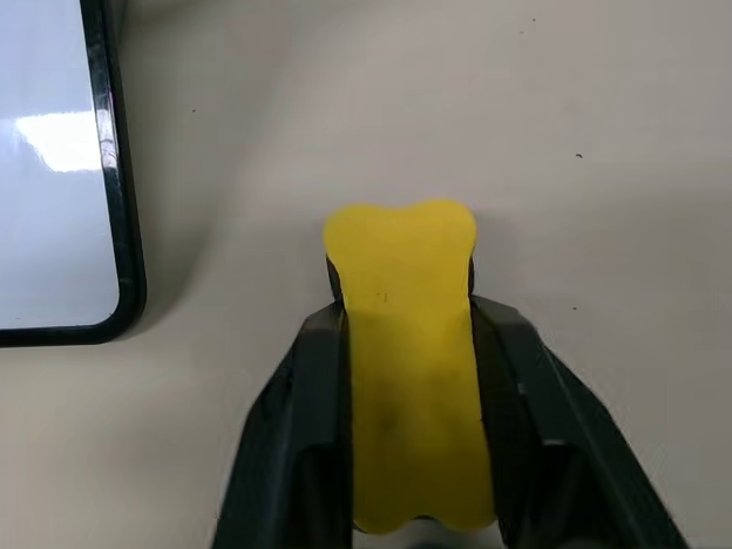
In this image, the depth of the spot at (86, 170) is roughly 0.093 m.
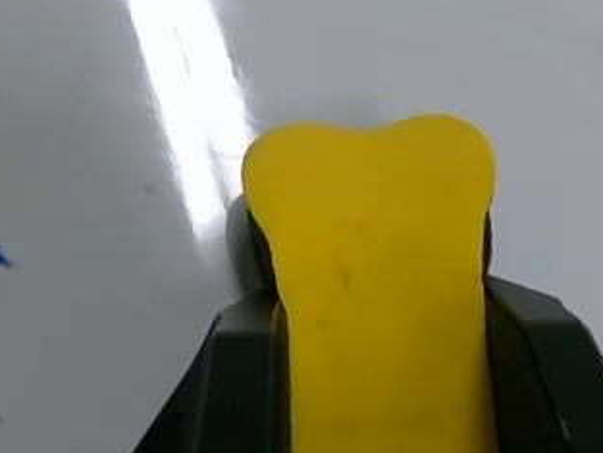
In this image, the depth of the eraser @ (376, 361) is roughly 0.088 m.
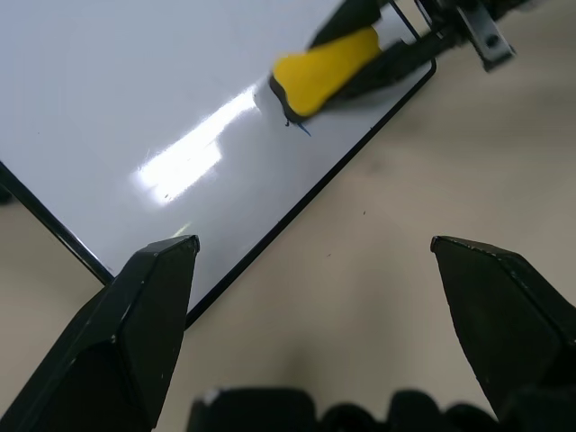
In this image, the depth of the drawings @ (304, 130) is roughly 0.210 m.
